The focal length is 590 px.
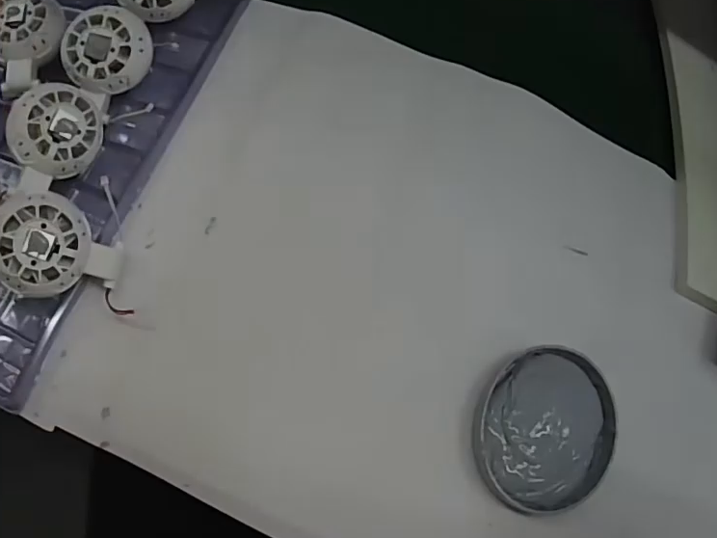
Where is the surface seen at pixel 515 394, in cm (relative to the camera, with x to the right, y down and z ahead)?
(10.0, 7.3, 35.2)

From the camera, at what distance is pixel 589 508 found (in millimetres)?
334

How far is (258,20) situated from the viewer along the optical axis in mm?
425

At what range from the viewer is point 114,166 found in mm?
370

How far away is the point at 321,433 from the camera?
339mm

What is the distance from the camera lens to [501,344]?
361 millimetres

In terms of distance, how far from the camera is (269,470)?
33.2 cm

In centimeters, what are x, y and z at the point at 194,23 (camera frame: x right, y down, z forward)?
(-11.4, -19.1, 41.8)

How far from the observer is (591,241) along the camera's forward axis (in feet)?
1.336

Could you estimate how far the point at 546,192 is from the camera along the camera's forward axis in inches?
16.37

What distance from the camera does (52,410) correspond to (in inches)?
12.70

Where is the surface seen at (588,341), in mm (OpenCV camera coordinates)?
(158, 44, 375)
